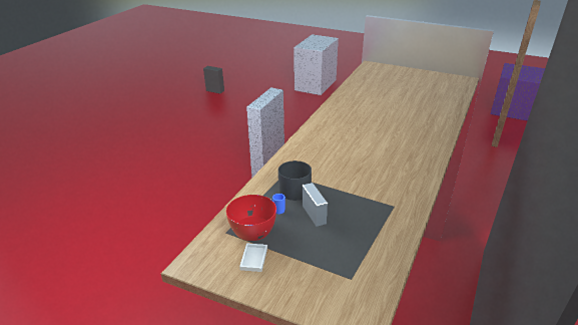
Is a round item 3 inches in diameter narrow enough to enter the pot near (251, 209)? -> yes
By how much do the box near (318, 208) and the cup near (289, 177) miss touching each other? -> about 1 inch
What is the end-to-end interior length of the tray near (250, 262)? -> about 3 inches
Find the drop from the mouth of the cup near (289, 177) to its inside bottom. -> about 3 inches
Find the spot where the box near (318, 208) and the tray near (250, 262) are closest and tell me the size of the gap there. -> about 6 inches
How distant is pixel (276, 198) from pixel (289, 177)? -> about 5 inches
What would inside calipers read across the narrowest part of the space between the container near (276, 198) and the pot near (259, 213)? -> about 1 inch
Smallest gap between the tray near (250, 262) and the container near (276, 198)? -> about 5 inches
